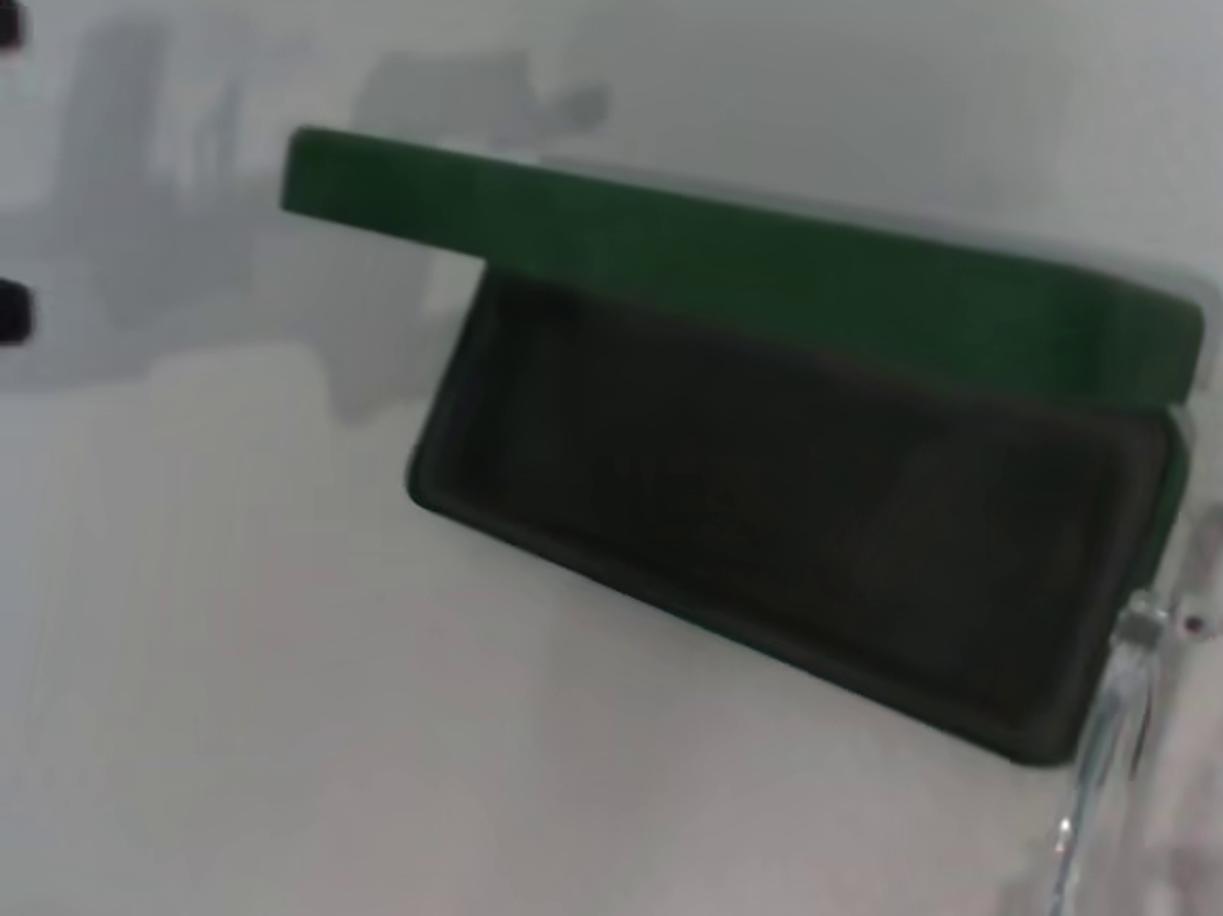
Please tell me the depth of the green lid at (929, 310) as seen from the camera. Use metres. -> Looks like 0.17 m.
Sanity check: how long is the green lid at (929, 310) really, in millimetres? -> Somewhere around 163 mm.
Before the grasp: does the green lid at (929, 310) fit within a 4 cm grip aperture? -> Yep
